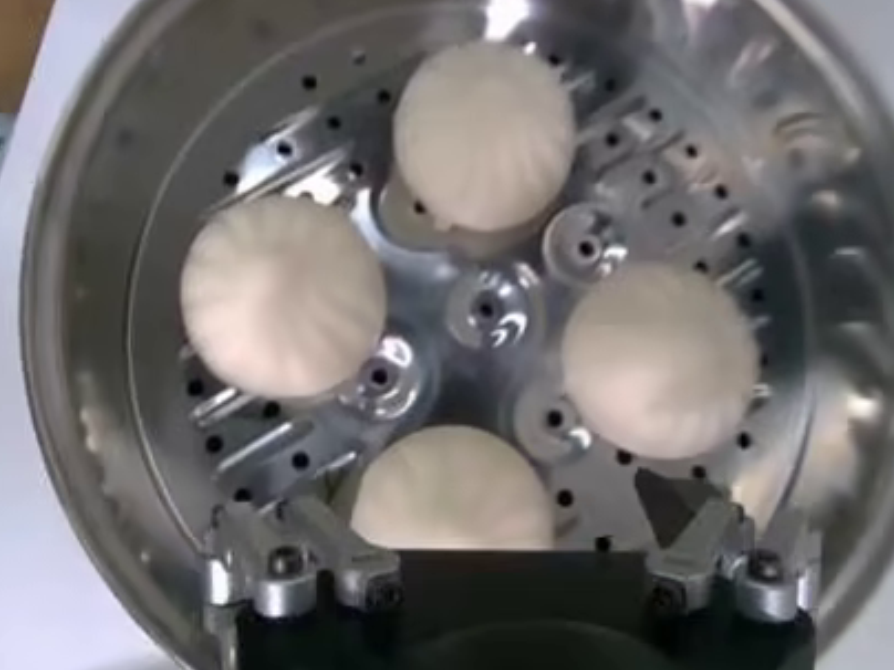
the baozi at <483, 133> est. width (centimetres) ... 7
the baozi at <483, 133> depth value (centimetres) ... 28
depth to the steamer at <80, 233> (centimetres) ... 24
